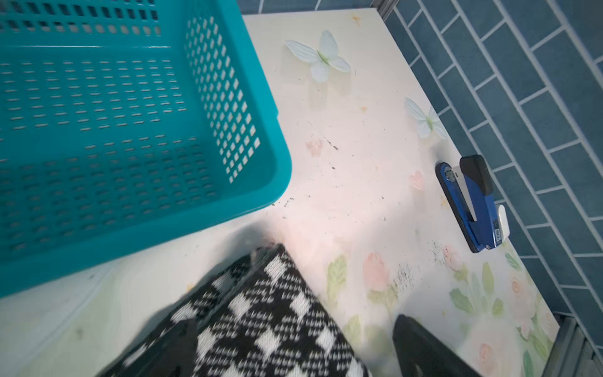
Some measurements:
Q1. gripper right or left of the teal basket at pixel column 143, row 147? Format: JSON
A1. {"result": "right"}

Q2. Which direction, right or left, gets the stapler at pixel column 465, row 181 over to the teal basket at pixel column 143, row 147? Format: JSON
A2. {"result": "left"}

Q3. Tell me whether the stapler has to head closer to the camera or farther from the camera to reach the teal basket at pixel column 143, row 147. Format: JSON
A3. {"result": "closer"}

